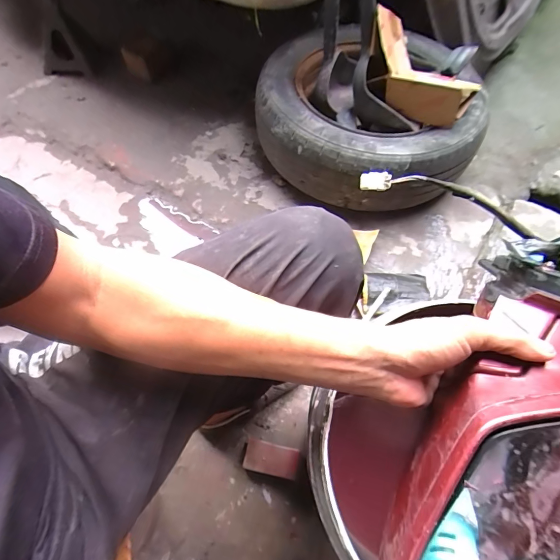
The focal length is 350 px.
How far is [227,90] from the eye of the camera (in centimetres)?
120.8

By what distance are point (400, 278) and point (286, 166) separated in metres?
0.40

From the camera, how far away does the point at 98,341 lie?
0.28 m

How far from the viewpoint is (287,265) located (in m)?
0.32

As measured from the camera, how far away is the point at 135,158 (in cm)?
101.9

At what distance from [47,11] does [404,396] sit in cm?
144.0

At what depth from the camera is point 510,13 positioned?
1.08 m

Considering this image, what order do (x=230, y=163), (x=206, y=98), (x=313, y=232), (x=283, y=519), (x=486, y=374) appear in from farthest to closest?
(x=206, y=98) > (x=230, y=163) > (x=283, y=519) > (x=313, y=232) > (x=486, y=374)

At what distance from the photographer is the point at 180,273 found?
0.29 metres

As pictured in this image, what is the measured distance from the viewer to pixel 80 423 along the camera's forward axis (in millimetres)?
327

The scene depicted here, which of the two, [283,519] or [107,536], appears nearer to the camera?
[107,536]

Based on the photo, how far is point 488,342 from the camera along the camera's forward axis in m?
0.27

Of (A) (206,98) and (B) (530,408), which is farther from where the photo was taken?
(A) (206,98)

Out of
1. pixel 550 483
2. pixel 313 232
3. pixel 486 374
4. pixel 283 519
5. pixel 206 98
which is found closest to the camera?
pixel 550 483

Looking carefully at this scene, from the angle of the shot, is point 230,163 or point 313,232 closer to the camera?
point 313,232

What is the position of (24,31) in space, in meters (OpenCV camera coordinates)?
(-0.848, -0.826, 1.161)

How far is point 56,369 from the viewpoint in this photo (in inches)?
13.56

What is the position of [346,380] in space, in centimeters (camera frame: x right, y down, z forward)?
(5.3, 8.0, 27.9)

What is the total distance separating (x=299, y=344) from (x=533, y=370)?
0.18 metres

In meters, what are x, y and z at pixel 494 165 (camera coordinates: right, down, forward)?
(0.636, -0.339, 1.035)

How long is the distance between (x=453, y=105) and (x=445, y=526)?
0.88 m

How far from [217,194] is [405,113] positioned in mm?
543

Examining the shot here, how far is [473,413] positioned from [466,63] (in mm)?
1003
